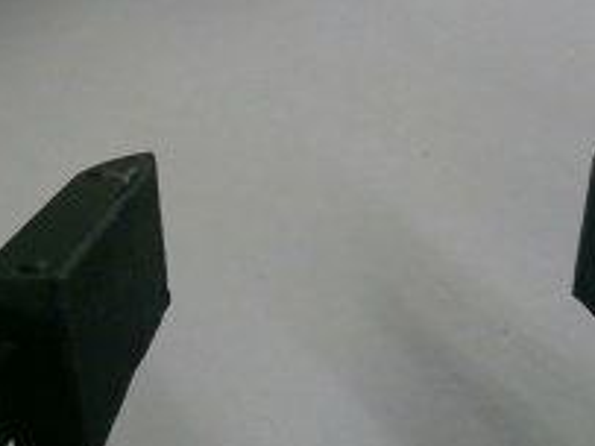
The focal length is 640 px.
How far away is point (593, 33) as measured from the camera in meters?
0.197

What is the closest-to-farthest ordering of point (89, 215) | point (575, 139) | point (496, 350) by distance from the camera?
point (89, 215) < point (496, 350) < point (575, 139)

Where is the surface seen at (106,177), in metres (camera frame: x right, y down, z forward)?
(-0.028, -0.007, 0.096)

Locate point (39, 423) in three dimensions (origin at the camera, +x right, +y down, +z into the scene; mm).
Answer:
(-30, 24, 77)

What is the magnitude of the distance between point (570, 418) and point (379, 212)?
72mm

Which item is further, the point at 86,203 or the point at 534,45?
the point at 534,45

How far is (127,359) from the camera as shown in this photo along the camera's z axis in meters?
0.091

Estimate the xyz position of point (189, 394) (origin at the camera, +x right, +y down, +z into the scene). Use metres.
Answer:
(-0.027, 0.043, 0.164)

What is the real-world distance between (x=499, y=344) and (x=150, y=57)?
0.530ft

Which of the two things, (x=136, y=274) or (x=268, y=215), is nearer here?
(x=136, y=274)

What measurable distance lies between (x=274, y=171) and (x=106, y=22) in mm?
111

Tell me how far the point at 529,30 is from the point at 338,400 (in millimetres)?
134

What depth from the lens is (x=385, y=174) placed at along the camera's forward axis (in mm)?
186

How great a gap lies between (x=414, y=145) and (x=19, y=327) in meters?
0.138

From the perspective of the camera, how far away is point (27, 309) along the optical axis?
7.3 centimetres

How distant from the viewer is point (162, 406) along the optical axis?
164mm

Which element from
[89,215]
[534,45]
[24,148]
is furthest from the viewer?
[24,148]

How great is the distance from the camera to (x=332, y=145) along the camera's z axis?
0.196 m

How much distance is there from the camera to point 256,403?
159 mm

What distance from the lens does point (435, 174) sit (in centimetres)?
18.2

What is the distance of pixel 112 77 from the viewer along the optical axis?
0.775 feet

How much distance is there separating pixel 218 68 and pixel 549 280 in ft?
0.437

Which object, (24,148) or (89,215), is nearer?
(89,215)
